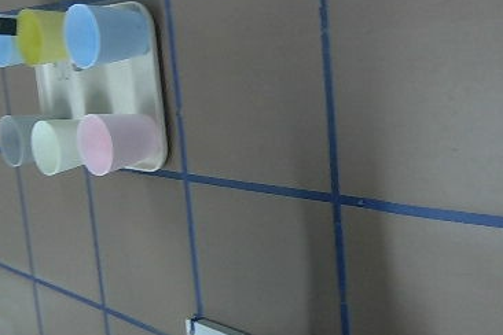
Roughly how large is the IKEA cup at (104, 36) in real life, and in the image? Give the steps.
Real size ≈ 10.1 cm
Edge pixels: (65, 36), (149, 36)
Size in pixels = 149 - 65 = 84 px
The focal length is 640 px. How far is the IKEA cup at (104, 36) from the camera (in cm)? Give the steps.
Distance from the camera = focal length × real size / size in pixels = 640 × 10.1 / 84 = 77.0 cm
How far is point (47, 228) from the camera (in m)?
1.110
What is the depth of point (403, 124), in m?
0.576
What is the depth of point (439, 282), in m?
0.580
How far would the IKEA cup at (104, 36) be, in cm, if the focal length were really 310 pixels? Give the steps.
Distance from the camera = focal length × real size / size in pixels = 310 × 10.1 / 84 = 37.3 cm
